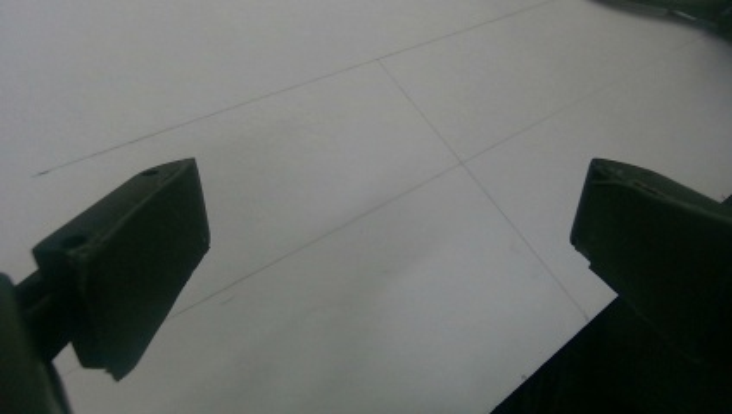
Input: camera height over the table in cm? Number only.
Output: 17
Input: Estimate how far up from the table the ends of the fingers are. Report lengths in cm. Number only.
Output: 8
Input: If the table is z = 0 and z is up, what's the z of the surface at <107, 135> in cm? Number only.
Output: 0
